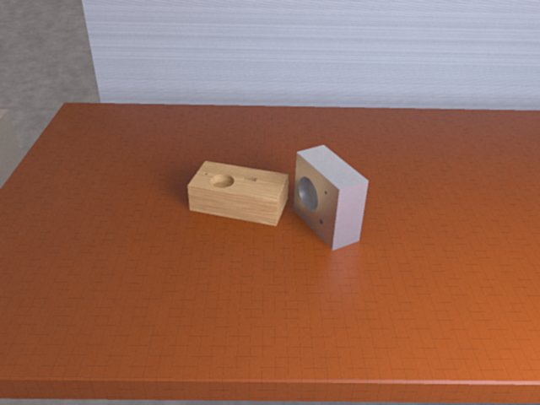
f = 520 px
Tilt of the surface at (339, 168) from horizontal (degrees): 0
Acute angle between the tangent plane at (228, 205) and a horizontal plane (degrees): 90
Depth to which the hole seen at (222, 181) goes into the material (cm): 1
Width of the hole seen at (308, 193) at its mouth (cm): 4
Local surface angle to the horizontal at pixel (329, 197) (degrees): 90
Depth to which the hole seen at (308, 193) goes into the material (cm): 1
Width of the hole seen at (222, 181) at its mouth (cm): 3
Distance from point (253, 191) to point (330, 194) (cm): 9
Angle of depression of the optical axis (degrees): 36
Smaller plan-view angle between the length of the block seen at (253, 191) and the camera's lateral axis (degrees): 15
